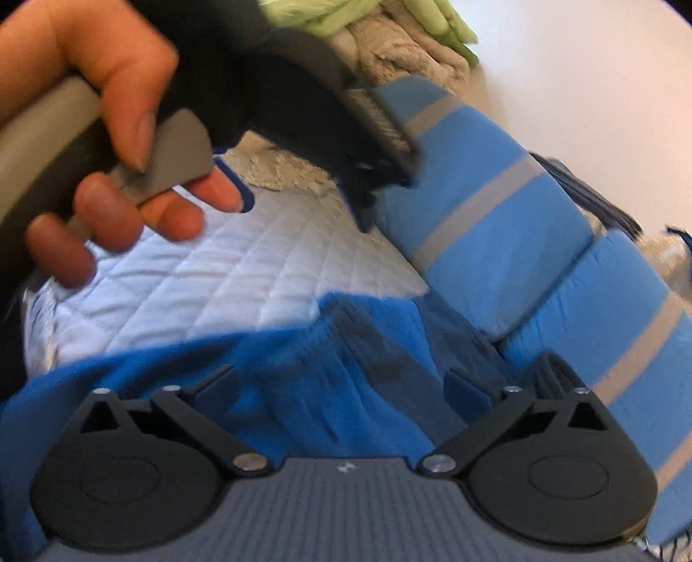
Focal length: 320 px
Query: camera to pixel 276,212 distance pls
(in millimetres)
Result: 479
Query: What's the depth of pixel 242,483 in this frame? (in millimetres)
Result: 49
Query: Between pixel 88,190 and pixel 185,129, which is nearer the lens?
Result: pixel 88,190
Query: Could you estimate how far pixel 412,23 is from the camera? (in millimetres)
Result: 624
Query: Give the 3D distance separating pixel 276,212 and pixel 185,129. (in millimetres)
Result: 396
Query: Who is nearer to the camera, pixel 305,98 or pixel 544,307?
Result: pixel 305,98
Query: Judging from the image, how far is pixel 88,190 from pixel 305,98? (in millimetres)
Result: 73
